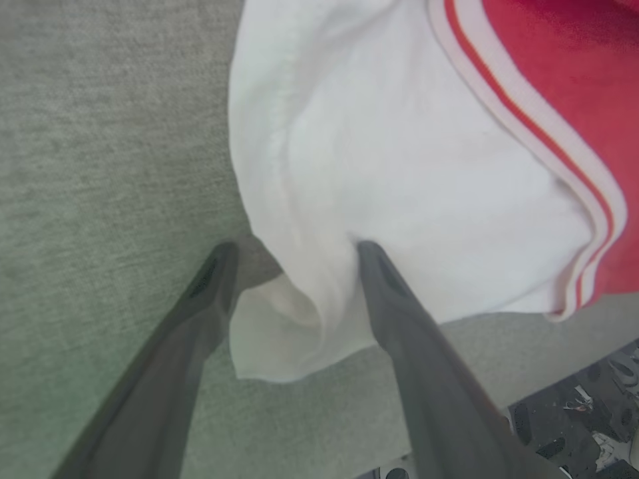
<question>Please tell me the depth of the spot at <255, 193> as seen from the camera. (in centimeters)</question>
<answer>9.2</answer>
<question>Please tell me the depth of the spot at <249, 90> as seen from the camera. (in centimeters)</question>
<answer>8.6</answer>
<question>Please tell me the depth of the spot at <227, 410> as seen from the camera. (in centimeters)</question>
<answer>10.6</answer>
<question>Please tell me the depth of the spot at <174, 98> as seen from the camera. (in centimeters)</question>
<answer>8.3</answer>
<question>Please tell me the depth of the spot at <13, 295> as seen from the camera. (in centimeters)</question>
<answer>8.1</answer>
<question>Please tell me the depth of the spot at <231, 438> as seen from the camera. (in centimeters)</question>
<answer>10.9</answer>
